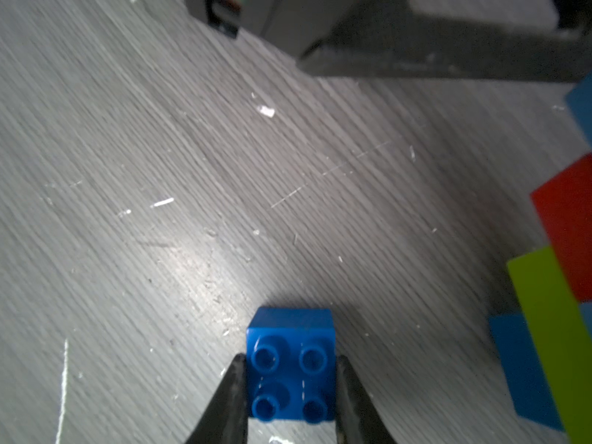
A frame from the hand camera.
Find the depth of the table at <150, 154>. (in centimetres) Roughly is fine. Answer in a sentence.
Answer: The table at <150, 154> sits 11cm from the camera.
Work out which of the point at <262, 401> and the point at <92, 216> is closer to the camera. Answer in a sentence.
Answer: In the comparison between the point at <262, 401> and the point at <92, 216>, the closer to the camera is the point at <262, 401>.
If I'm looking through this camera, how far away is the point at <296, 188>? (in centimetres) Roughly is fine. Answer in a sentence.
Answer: The scene depth at the point at <296, 188> is 10cm.
